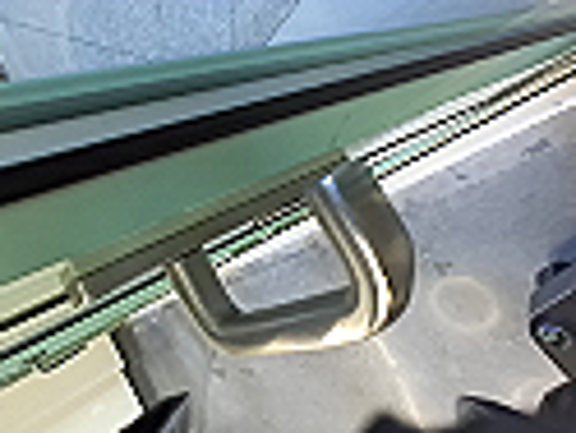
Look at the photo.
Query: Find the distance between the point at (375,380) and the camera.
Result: 5.7ft
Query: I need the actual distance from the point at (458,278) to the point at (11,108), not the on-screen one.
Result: 4.5ft
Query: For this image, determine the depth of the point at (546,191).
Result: 3.5ft
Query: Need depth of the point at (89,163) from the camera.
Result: 0.4ft
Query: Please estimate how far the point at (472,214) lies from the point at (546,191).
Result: 0.6ft
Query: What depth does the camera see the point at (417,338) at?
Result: 5.0ft
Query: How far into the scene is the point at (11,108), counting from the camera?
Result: 0.4ft
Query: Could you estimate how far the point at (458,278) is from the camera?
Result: 4.3ft
